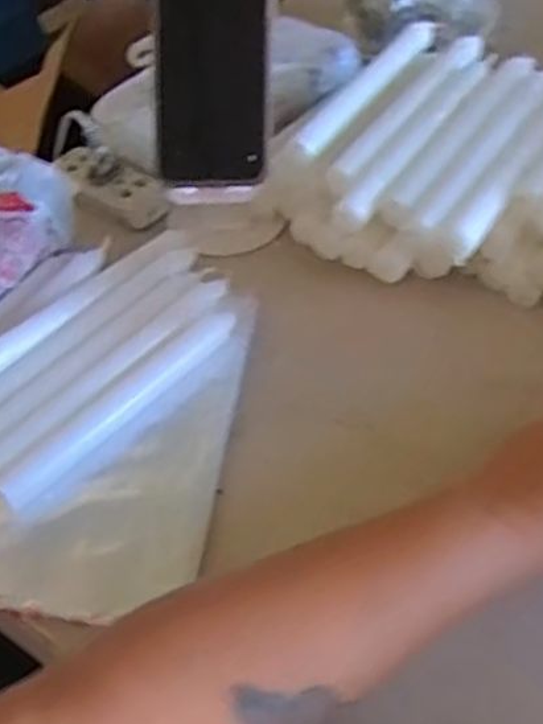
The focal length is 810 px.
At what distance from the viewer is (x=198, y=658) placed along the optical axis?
29.3 cm

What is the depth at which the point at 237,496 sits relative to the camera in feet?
1.527

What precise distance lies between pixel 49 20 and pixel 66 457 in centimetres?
202.7

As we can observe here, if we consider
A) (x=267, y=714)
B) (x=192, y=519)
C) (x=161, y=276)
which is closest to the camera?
(x=267, y=714)

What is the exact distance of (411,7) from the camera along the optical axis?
2.681 ft

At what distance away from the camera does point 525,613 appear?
1.331ft

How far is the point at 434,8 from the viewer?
820 millimetres

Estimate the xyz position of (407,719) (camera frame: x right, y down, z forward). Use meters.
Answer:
(0.063, 0.167, 0.368)

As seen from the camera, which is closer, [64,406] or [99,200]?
[64,406]

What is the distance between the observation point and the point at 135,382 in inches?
19.97

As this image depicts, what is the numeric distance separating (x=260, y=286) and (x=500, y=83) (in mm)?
232

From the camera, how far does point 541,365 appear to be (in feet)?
1.744

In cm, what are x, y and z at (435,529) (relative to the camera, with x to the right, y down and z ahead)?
(7.0, 7.3, 35.0)

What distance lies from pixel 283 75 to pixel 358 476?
392 millimetres

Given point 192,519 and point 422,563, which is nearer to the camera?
point 422,563

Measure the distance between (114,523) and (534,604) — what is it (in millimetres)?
227

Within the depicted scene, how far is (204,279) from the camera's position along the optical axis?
1.899 feet

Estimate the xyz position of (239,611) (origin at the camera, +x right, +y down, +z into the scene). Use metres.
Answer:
(-0.013, 0.098, 0.310)

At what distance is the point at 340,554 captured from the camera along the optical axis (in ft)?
1.106

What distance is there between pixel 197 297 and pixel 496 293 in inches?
8.07

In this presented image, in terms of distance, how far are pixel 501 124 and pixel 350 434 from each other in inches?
9.71

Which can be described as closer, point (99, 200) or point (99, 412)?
point (99, 412)

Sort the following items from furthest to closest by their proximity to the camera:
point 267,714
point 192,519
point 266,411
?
point 266,411, point 192,519, point 267,714
